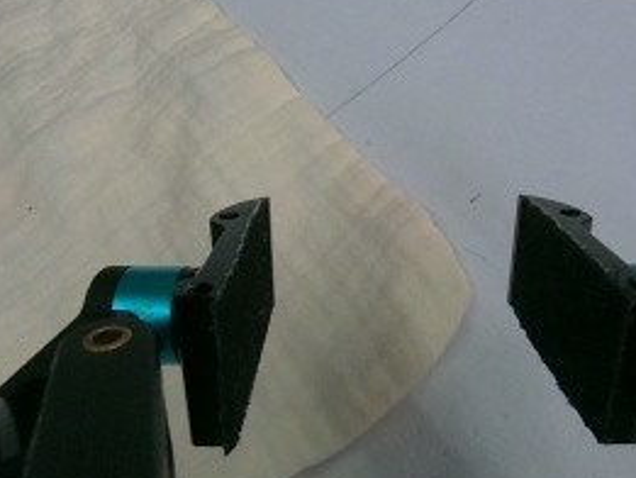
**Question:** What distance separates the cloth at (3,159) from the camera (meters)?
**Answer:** About 0.191 meters.

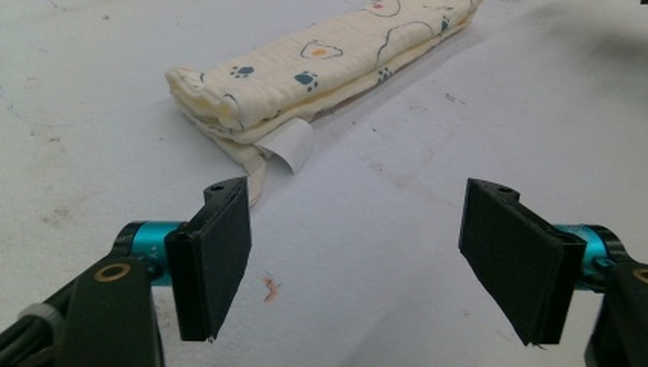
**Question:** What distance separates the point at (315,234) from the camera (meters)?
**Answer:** About 0.165 meters.

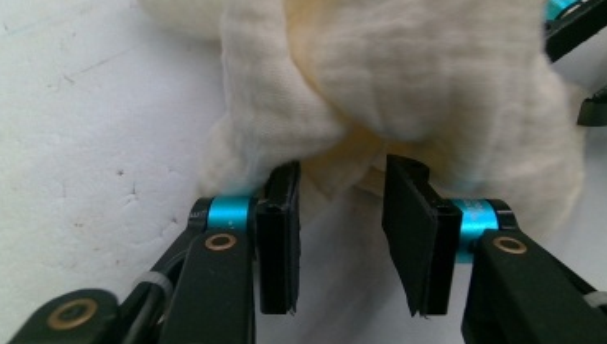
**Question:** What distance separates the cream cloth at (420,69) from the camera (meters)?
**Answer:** About 0.078 meters.

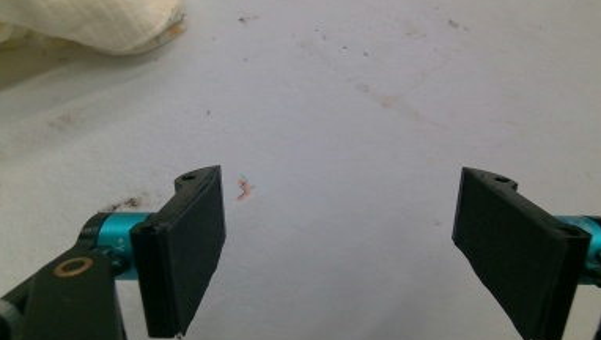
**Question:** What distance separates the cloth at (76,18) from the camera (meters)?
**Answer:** About 0.174 meters.

